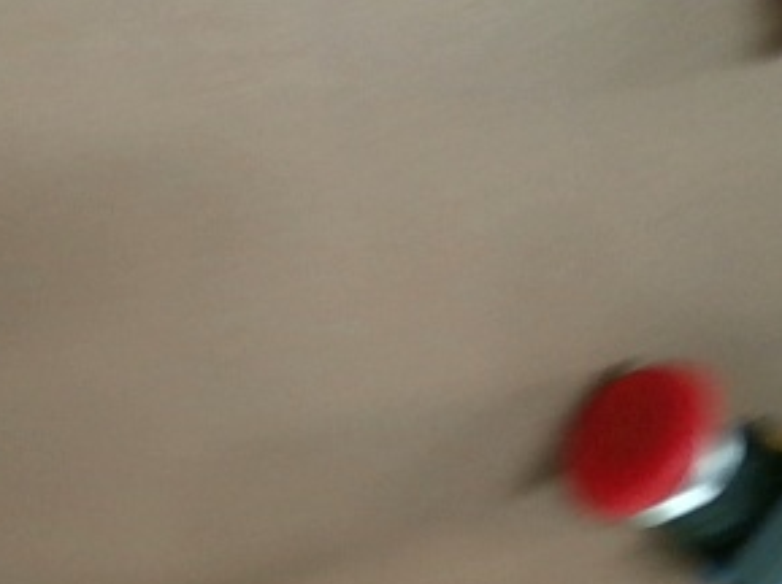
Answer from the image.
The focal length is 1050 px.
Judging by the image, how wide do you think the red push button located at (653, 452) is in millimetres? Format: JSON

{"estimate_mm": 40}

